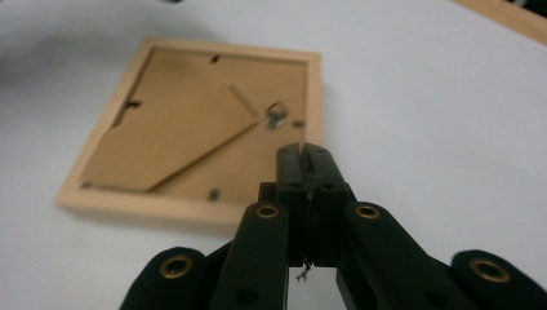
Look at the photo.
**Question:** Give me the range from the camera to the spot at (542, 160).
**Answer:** 7.3 in

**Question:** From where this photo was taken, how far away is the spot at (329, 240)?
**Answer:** 2.9 in

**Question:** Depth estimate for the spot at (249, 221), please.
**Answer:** 2.6 in

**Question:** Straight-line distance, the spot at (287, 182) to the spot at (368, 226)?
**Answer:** 0.9 in

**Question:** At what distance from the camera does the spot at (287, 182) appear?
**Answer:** 2.9 in

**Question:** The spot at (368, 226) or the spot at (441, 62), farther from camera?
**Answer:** the spot at (441, 62)

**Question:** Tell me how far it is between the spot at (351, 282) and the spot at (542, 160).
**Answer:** 8.0 in

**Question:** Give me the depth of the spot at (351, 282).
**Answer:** 2.6 in

